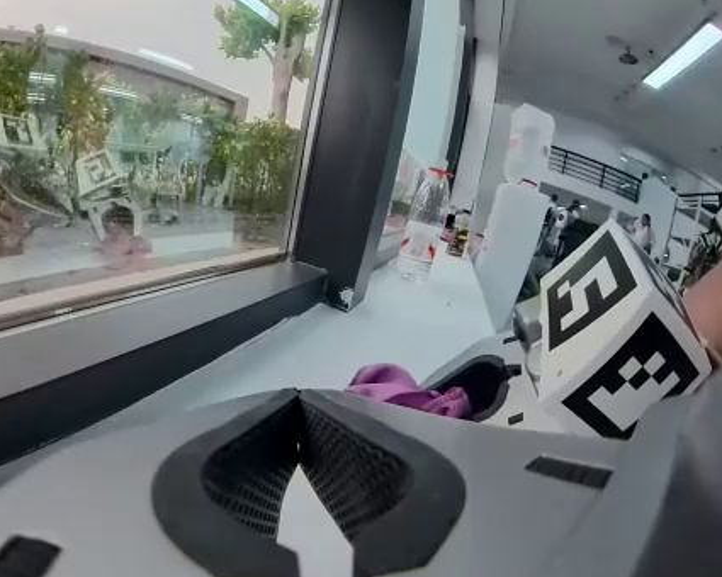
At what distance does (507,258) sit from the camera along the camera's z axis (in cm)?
148.1

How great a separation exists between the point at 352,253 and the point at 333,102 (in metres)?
0.216

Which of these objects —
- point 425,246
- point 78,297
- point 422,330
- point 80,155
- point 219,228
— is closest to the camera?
point 80,155

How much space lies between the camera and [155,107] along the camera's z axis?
0.144m

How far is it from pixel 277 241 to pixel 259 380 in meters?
0.227

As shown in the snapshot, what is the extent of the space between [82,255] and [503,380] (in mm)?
331

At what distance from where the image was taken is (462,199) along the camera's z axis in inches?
96.58

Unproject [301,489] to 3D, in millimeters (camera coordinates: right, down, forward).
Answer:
(-31, 132, 143)

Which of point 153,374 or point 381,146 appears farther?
point 381,146

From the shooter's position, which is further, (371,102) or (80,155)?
(371,102)

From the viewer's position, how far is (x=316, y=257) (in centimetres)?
37.4

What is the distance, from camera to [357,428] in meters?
0.078

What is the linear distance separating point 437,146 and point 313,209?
1.482 metres

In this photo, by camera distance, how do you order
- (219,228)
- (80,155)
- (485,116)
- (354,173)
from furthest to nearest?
(485,116), (354,173), (219,228), (80,155)

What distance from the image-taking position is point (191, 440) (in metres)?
0.059

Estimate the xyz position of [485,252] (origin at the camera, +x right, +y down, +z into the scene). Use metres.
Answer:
(0.742, -0.205, 1.519)

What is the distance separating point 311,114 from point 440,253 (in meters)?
0.977

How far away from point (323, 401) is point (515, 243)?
1.652 metres

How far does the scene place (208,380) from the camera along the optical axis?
0.185m

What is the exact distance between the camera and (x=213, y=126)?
205 millimetres

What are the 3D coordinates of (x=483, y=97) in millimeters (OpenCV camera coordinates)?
(1317, -1829, 2163)

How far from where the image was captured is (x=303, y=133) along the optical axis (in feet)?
1.075

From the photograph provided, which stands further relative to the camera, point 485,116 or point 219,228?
point 485,116
